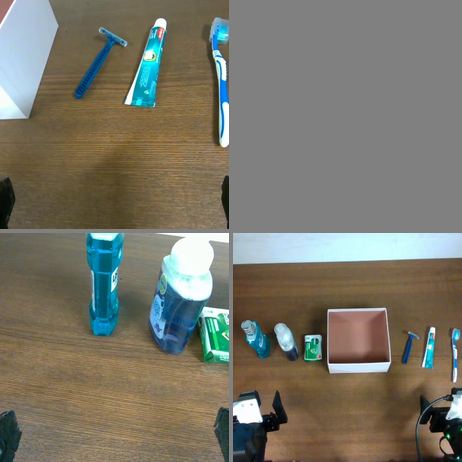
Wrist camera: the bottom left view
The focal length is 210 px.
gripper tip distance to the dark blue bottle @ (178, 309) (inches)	6.5
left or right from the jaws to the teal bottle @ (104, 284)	left
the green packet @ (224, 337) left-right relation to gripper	right
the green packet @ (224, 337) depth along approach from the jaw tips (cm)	17.8
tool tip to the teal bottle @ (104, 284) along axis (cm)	16.7
